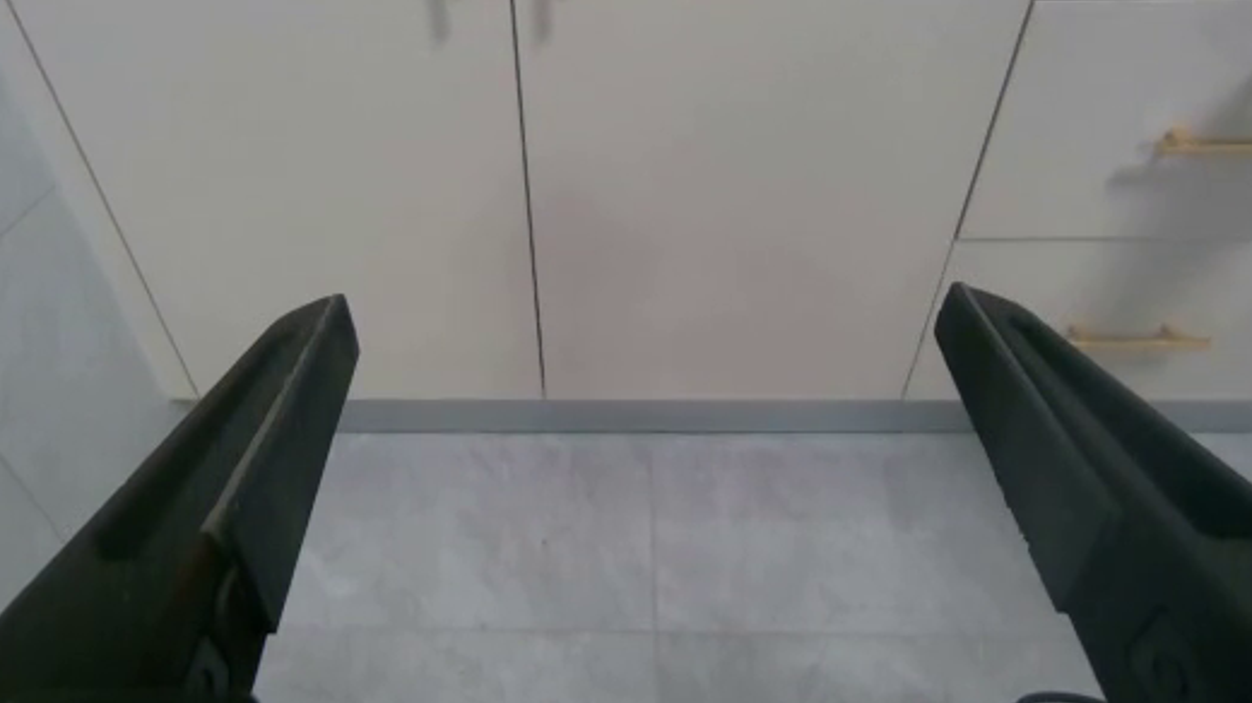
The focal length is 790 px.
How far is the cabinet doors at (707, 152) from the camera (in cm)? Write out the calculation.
Real size ≈ 40.5 cm
Edges: (528, 152), (978, 152)
Size in pixels = 978 - 528 = 450 px
Depth = focal length · real size / size in pixels = 790 · 40.5 / 450 = 71.1 cm
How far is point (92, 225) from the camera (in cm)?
74.2
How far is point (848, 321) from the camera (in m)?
0.832
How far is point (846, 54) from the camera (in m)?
0.641
